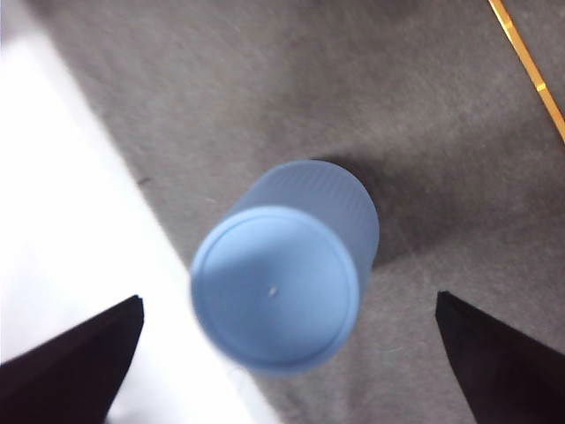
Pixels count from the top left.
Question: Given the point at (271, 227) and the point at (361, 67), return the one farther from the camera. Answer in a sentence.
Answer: I think the point at (361, 67).

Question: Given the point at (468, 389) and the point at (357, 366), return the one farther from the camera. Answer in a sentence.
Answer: I think the point at (357, 366).

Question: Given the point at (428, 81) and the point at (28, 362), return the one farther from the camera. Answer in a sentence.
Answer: I think the point at (428, 81).

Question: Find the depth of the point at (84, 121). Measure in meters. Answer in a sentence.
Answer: The point at (84, 121) sits about 0.289 m away.

